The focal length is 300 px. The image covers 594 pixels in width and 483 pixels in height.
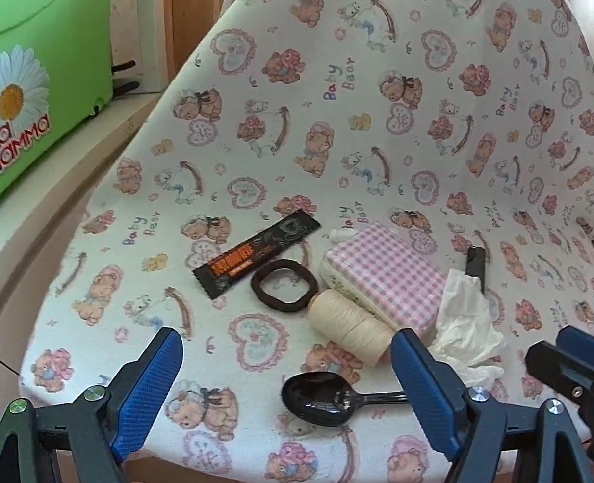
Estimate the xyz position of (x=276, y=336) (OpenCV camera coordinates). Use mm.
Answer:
(-11, 53, 161)

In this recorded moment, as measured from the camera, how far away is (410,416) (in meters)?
0.132

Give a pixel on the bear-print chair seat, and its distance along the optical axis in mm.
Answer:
(269,177), 255 mm

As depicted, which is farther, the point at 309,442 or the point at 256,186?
the point at 256,186

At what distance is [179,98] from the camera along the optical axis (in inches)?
7.50

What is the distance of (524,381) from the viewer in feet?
0.472

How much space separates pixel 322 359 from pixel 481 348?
94 mm

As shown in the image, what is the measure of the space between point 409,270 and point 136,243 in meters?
0.187

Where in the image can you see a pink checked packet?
(386,278)

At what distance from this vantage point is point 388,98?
221 millimetres

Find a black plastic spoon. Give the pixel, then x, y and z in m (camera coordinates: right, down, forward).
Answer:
(322, 405), at (0.013, 0.077, 0.126)

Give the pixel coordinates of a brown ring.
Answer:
[284, 285]

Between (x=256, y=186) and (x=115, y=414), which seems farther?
(x=256, y=186)

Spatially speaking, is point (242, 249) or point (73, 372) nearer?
point (73, 372)

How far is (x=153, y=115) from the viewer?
0.194 meters

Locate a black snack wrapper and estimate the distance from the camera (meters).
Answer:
(257, 253), 0.195 meters

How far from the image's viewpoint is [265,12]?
0.548ft

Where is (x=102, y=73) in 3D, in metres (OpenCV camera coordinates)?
(-0.255, -0.226, 0.293)

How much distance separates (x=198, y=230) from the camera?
0.214m

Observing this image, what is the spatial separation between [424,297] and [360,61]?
0.597 feet

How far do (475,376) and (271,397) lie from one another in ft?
0.365

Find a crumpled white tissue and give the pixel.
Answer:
(467, 324)

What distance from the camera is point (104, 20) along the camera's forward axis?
0.803 feet
